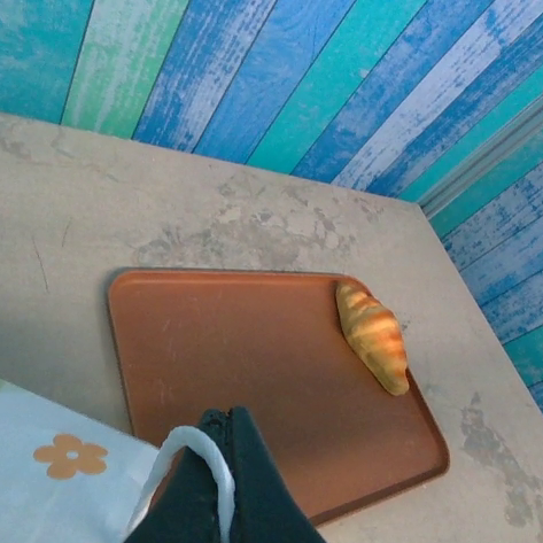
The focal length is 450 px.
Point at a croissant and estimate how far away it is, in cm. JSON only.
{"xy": [372, 335], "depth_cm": 53.7}
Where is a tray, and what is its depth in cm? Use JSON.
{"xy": [243, 367], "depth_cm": 46.4}
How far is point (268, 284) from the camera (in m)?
0.551
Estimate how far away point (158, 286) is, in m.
0.469
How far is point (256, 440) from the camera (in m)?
0.076
